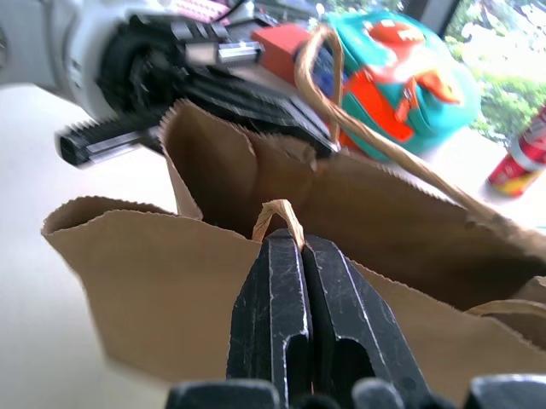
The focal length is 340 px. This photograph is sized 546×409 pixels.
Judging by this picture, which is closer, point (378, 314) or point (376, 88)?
point (378, 314)

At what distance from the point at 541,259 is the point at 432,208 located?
5.0cm

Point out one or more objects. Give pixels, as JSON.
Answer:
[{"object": "twine handle", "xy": [278, 213]}]

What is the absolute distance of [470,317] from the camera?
0.109m

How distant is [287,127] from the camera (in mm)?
143

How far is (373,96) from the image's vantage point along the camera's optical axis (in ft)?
1.397

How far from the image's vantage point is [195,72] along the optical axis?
0.152 metres

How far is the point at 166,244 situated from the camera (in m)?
0.114

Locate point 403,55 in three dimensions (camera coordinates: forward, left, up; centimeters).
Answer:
(46.7, -18.8, 20.9)

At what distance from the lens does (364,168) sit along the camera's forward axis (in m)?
0.143

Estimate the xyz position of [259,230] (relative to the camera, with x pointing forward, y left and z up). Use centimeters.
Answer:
(10.8, 0.3, -0.8)

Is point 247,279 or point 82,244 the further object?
point 82,244

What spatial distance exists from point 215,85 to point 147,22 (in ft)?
0.129

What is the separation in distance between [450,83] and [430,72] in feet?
0.094

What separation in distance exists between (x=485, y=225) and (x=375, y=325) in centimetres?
11.6

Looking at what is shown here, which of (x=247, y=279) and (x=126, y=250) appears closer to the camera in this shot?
(x=247, y=279)

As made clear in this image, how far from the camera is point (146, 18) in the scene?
0.147 m

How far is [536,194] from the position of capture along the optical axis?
468mm
